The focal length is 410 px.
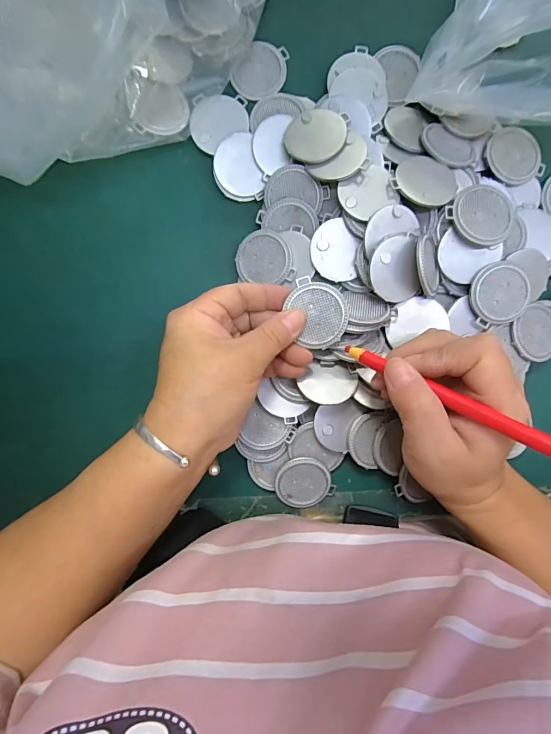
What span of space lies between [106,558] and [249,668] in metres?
0.099

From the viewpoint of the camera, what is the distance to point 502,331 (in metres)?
0.281

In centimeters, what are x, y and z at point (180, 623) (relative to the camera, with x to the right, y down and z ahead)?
(-4.1, 11.1, 17.7)

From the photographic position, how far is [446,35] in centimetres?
25.0

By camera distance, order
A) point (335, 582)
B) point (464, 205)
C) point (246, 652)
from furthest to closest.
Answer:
point (464, 205) → point (335, 582) → point (246, 652)

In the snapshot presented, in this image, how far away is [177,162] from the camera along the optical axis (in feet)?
0.981

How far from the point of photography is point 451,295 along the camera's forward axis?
28.4cm

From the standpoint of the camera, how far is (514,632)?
0.177 metres

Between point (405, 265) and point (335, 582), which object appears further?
point (405, 265)

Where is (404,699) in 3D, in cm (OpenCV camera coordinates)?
(4.5, 11.6, 14.3)

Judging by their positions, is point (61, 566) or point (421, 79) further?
point (421, 79)

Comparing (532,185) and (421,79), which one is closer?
(421,79)

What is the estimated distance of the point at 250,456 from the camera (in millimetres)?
291

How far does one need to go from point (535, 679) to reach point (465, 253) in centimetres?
22.7

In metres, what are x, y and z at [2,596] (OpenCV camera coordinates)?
(-0.136, 0.115, 0.205)

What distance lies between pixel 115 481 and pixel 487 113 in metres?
0.339

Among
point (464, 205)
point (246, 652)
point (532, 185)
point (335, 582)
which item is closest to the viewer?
point (246, 652)

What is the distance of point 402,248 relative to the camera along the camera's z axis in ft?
0.854

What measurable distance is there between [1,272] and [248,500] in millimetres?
243

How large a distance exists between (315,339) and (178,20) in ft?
0.760

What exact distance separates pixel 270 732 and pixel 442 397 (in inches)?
6.21

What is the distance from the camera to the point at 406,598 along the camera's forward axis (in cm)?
19.1

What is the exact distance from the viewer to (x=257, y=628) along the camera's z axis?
17.9 cm
